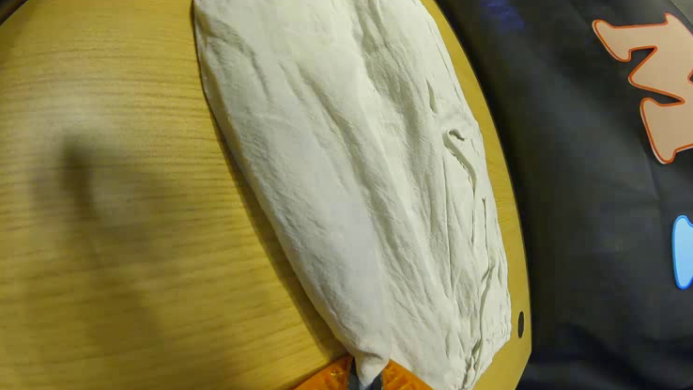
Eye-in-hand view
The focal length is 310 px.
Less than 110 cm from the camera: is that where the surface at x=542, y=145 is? yes
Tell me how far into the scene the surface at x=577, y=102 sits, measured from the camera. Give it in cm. about 47.8 cm
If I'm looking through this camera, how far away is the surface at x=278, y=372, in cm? about 9.0 cm
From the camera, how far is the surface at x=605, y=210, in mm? about 437 mm
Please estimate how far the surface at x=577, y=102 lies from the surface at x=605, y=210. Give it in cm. about 26.4 cm
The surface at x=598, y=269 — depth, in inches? about 17.2 in
